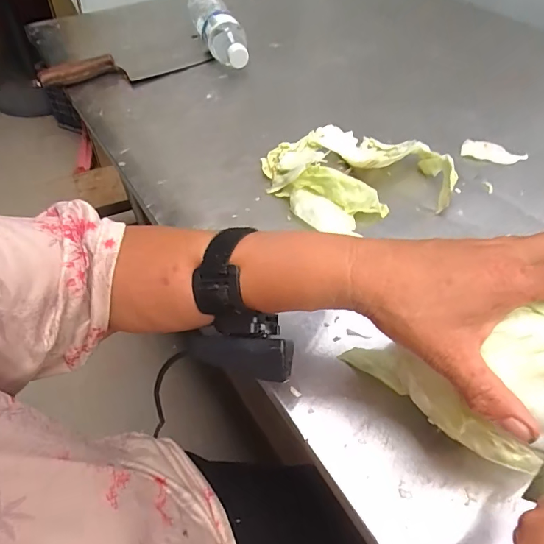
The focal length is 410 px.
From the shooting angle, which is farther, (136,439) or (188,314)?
(136,439)

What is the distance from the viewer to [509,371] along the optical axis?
238 millimetres

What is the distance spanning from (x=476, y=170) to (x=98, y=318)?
48.4cm

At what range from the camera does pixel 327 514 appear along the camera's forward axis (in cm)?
57.9

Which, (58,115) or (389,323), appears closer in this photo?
(389,323)

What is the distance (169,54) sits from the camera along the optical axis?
70.1 cm

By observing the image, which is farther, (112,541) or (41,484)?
(112,541)

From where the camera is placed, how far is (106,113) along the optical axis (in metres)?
0.588

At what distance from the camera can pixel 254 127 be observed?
581mm

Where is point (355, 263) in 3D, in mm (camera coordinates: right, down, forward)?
(50, -5, 246)

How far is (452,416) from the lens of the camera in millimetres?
254

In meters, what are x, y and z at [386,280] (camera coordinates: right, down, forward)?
(0.065, 0.004, 0.239)

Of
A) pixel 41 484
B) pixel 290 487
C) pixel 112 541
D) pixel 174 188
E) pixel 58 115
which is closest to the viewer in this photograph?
pixel 41 484

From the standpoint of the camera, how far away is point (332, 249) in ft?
0.837

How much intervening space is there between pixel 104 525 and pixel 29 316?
0.139 metres

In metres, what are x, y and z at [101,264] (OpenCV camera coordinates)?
(-0.120, -0.006, 0.286)

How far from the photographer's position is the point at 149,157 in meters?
0.520

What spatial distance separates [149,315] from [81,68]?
21.35 inches

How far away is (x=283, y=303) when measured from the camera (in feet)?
0.878

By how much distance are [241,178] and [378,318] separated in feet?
1.028

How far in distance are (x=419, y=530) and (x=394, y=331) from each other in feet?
0.798

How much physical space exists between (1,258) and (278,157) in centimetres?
35.2

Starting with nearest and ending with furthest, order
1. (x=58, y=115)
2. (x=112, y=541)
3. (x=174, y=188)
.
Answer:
(x=112, y=541)
(x=174, y=188)
(x=58, y=115)
